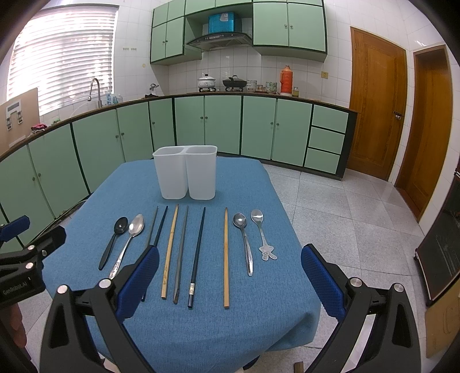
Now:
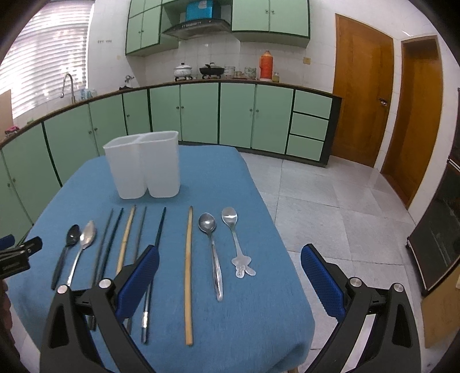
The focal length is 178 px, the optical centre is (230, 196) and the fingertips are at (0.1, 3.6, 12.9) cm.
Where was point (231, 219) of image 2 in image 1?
[258, 218]
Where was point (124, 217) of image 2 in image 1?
[170, 213]
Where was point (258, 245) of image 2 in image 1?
[279, 239]
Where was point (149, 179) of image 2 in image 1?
[191, 184]
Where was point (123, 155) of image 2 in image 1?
[170, 163]
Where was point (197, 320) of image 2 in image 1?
[233, 289]
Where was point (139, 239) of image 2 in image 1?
[184, 230]
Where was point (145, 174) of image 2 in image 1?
[188, 180]
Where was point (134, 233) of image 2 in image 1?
[180, 226]
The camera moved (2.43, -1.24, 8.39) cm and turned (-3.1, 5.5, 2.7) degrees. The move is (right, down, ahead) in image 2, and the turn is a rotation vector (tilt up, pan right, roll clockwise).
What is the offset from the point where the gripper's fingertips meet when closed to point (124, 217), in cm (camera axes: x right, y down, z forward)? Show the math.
In image 1: (170, 213)
Lens distortion: too large to triangulate
Estimated depth ≈ 29.0 cm
Right of the camera ≈ -19.8 cm
Down from the camera ≈ 3.9 cm
Offset = (right, down, depth) - fingertips = (-19.8, 3.9, 29.0) - (0.1, 3.6, 12.9) = (-19.9, 0.3, 16.1) cm
Between the fingers? no
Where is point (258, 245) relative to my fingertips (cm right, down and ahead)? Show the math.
In image 1: (279, 239)
Lens distortion: small
With the camera's turn undone = (279, 239) rotated by (3.1, -5.5, -2.7) degrees = (262, 226)
Shift in y = 226 - 245 = -19 px
Pixels from centre = 226 - 196 = 30 px
Depth = (focal length × move down - pixels from centre × move ahead) / shift = (178 × (-1.24) - 30 × 8.39) / (-19) = (-220.72 - 251.7) / (-19) = -472.42 / (-19) = 24.9 cm
Right of the camera ≈ 4.1 cm
Down from the camera ≈ 7.2 cm
Offset = (right, down, depth) - fingertips = (4.1, 7.2, 24.9) - (0.1, 3.6, 12.9) = (4.0, 3.6, 12.0) cm
Between the fingers? no
